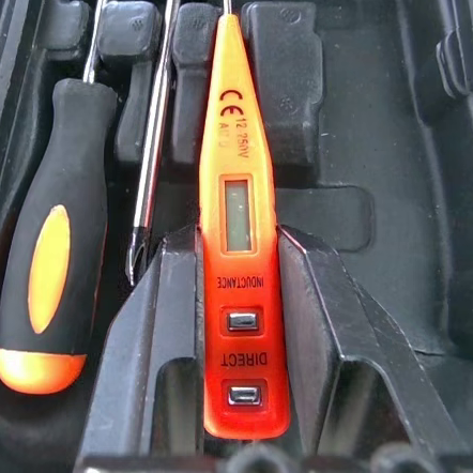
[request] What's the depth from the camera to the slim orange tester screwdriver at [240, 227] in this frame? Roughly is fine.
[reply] Depth: 9 cm.
